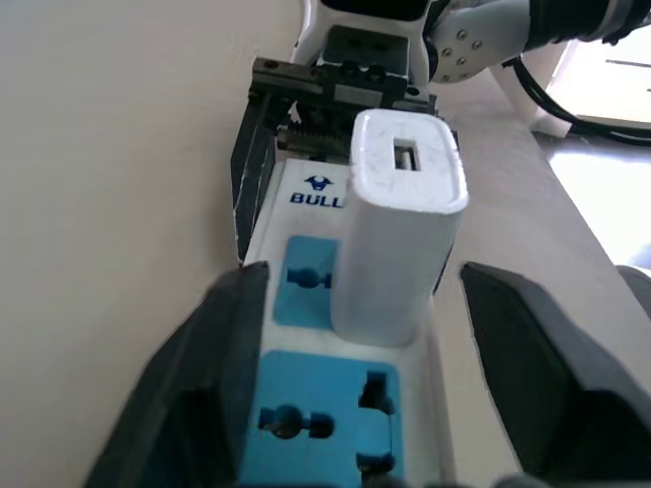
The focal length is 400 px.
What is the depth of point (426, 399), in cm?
9.7
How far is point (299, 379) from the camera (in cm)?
9.3
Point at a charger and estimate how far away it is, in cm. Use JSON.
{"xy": [408, 192], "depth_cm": 7.8}
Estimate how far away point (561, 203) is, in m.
0.21
